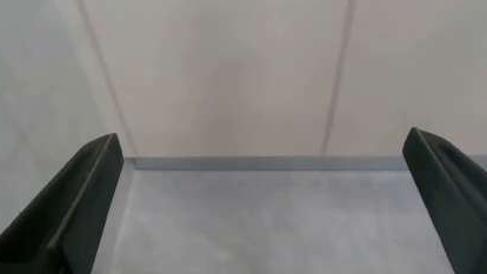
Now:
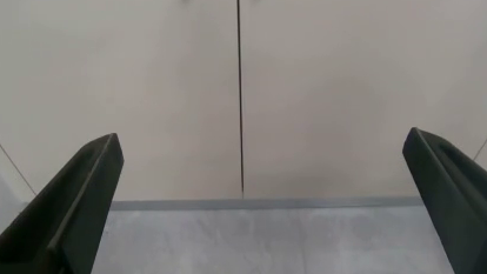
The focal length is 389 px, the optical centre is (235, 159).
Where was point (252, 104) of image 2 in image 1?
[350, 61]
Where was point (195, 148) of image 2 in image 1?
[292, 105]
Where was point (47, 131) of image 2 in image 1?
[168, 85]
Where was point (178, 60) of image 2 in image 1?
[296, 19]
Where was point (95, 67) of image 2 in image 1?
[225, 25]
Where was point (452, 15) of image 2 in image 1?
out of view
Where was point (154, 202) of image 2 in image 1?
[235, 163]
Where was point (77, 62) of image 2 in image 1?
[211, 20]
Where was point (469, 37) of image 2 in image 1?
out of view
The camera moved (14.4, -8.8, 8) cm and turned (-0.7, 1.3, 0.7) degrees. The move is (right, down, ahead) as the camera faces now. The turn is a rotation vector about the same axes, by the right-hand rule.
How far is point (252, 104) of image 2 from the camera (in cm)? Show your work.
Same point in image 1: (350, 61)
Lens distortion: small
Without the rotation = (350, 61) rotated by (0.7, -1.3, -0.7) degrees = (340, 55)
Parallax in x = 340 − 252 = 88 px
Pixels from centre = 340 − 235 = 105 px
Depth = (focal length × move right − pixels from centre × move ahead) ÷ parallax = (389 × 14.4 − 105 × 8) ÷ 88 = (5601.6 − 840) ÷ 88 = 4761.6 ÷ 88 = 54.1 cm
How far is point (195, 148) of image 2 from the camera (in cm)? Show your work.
Same point in image 1: (292, 105)
Lens distortion: small
Without the rotation = (292, 105) rotated by (0.7, -1.3, -0.7) degrees = (282, 100)
Parallax in x = 282 − 195 = 87 px
Pixels from centre = 282 − 235 = 47 px
Depth = (focal length × move right − pixels from centre × move ahead) ÷ parallax = (389 × 14.4 − 47 × 8) ÷ 87 = (5601.6 − 376) ÷ 87 = 5225.6 ÷ 87 = 60.1 cm
